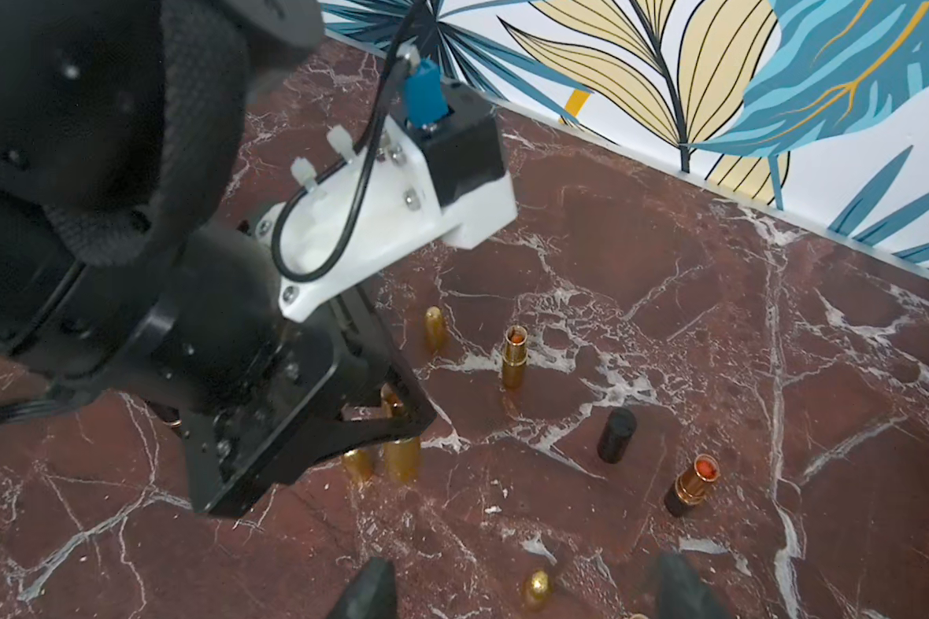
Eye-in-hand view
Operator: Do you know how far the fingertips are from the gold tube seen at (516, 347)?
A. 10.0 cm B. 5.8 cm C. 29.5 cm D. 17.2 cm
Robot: C.
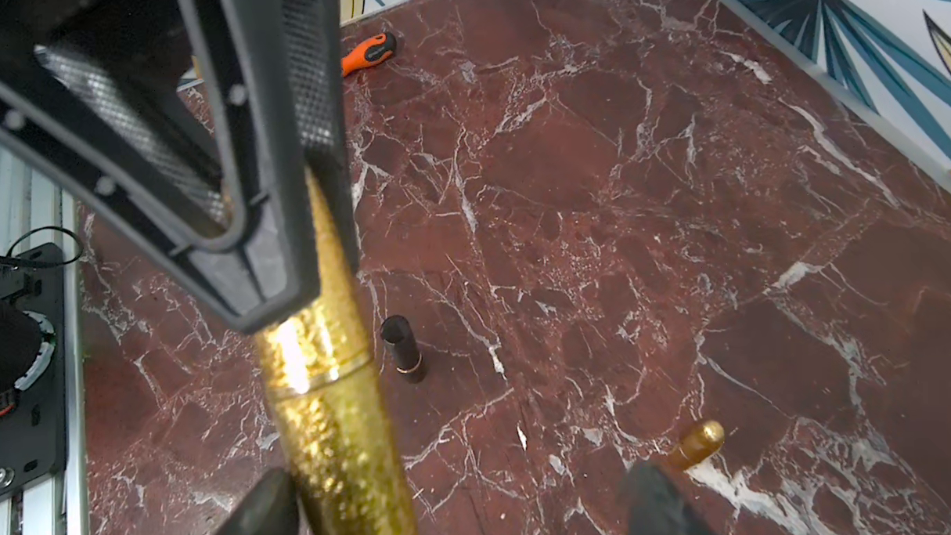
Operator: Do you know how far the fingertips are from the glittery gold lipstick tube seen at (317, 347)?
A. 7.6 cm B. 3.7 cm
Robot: B.
